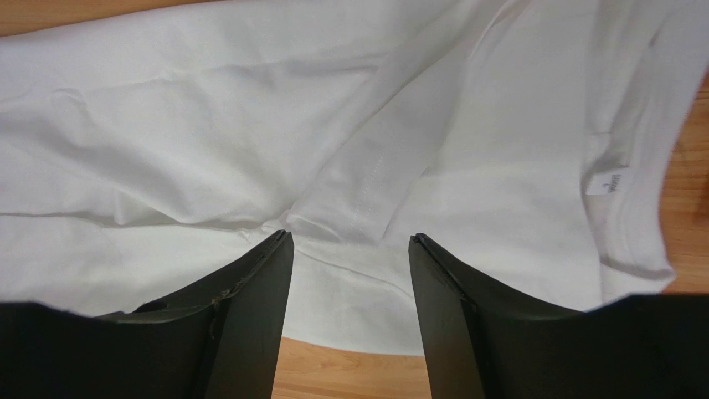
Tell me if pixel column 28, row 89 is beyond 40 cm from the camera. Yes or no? No.
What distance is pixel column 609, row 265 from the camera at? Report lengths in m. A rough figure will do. 0.22 m.
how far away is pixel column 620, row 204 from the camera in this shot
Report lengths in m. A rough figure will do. 0.20 m.
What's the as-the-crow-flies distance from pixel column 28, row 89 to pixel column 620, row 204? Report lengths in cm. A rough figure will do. 36 cm.
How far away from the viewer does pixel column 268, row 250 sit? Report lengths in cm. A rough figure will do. 12 cm.
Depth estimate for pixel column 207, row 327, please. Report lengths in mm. 67 mm.
